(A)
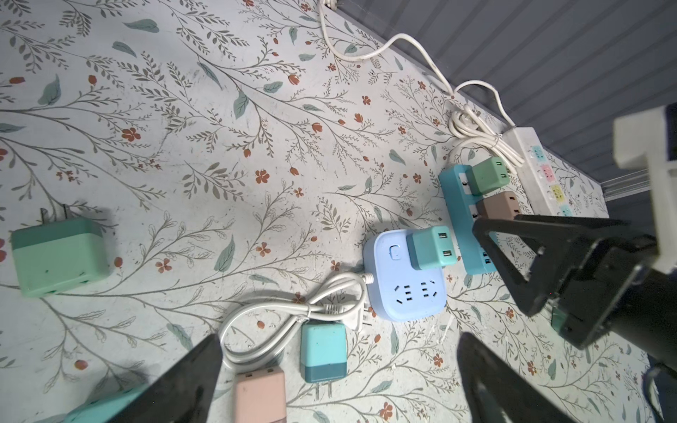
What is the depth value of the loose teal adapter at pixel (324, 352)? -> Maybe 8.9in.
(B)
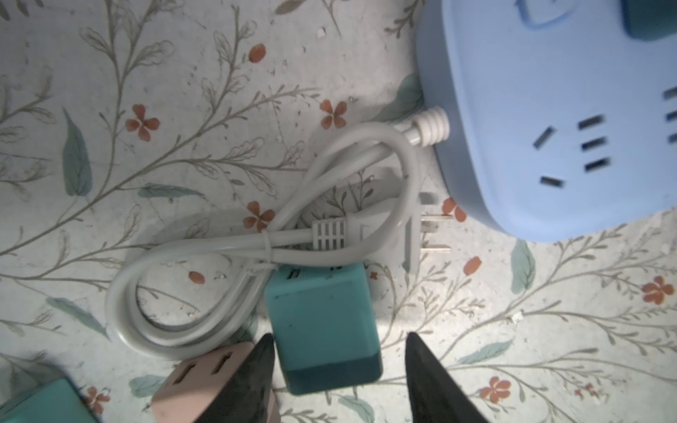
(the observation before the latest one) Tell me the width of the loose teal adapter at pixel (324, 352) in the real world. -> Around 1.8in across.
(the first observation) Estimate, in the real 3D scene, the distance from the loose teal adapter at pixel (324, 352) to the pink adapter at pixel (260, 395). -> It comes to 2.4in.
